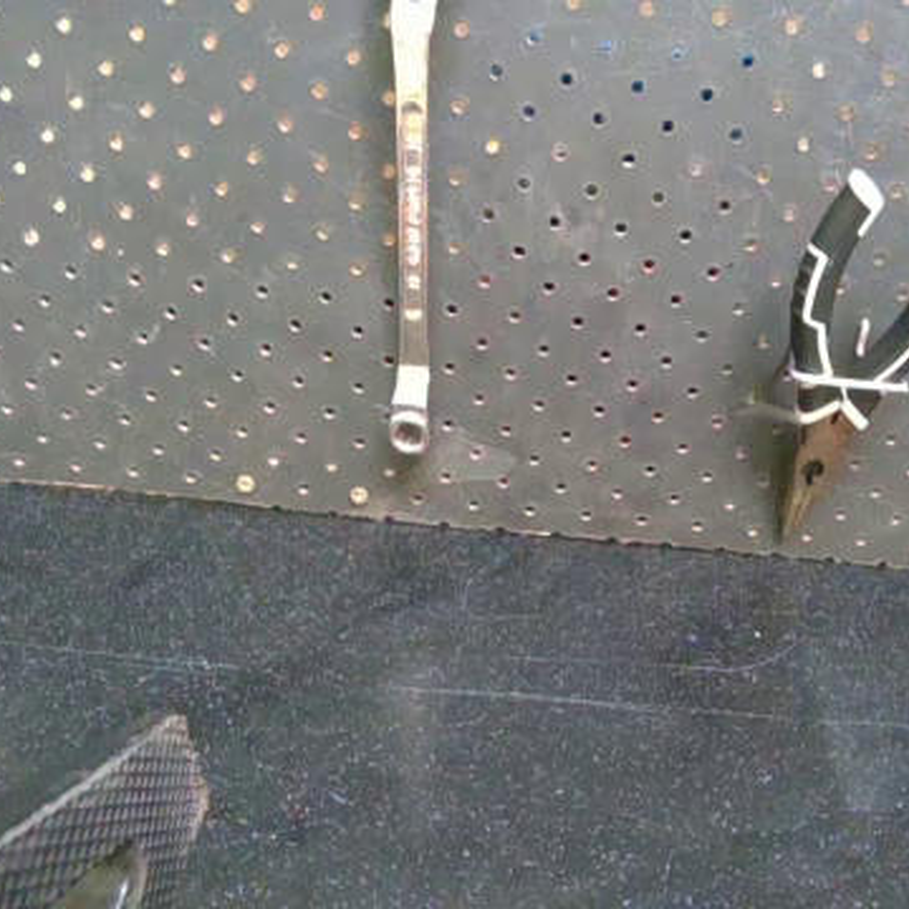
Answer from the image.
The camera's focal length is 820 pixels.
vertical error from the gripper's centerline to the wrench at (x=405, y=228), wrist view - 0.014 m up
the wrench at (x=405, y=228) left-right relation to gripper - Left
remaining end effector advance to the wrench at (x=405, y=228) - 0.239 m
